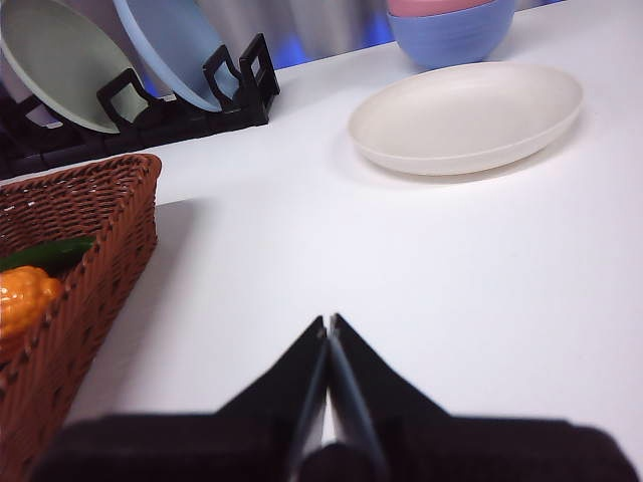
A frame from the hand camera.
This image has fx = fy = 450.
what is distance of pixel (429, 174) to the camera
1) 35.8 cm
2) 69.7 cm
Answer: 1
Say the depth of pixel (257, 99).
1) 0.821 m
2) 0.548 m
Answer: 2
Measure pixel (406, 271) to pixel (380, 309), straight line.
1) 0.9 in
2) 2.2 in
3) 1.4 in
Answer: 3
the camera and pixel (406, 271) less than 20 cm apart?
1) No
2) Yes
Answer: 1
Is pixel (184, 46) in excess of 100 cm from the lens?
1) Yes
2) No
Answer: 2
